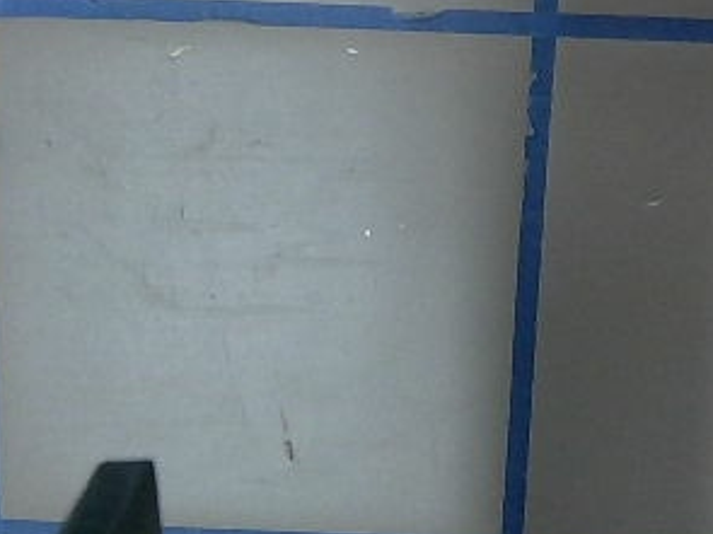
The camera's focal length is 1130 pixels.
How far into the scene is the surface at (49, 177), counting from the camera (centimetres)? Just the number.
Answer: 49.1
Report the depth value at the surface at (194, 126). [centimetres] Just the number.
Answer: 48.1
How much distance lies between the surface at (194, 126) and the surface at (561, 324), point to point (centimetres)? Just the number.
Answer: 18.0
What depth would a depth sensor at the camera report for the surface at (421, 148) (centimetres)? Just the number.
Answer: 47.7
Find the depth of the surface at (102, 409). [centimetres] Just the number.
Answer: 51.8
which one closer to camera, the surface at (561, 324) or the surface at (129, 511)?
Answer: surface at (129, 511)
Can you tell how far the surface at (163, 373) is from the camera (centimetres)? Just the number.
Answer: 51.1
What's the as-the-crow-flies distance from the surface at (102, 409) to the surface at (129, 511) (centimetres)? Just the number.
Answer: 39.6
